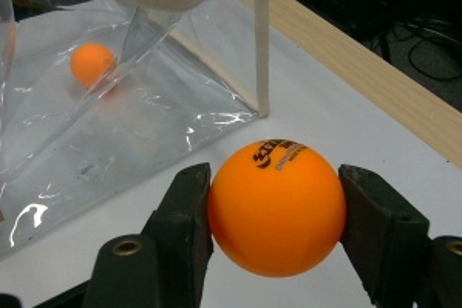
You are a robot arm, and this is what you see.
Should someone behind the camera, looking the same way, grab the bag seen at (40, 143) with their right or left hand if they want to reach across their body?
right
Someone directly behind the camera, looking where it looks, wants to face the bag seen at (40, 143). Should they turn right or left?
left
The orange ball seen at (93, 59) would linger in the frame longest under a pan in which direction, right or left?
left
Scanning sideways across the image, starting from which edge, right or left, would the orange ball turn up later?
right
